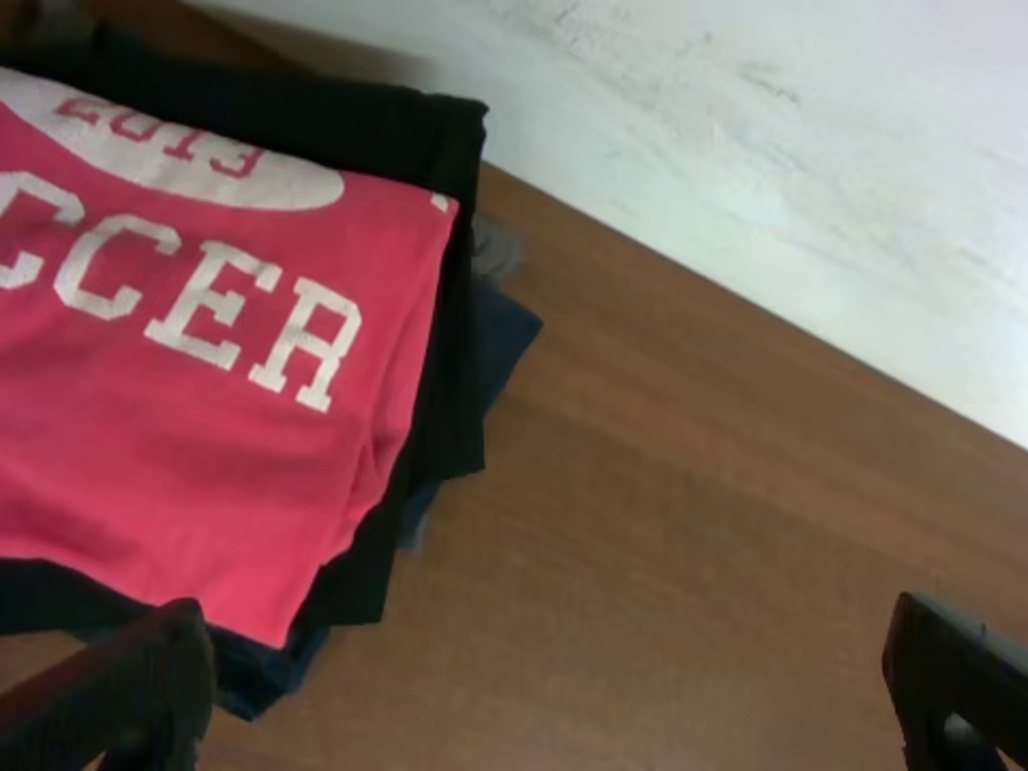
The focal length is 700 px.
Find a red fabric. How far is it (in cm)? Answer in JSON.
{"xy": [112, 457], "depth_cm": 26.8}
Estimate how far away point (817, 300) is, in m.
0.523
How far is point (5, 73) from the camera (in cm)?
28.2
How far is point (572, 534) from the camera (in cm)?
44.0
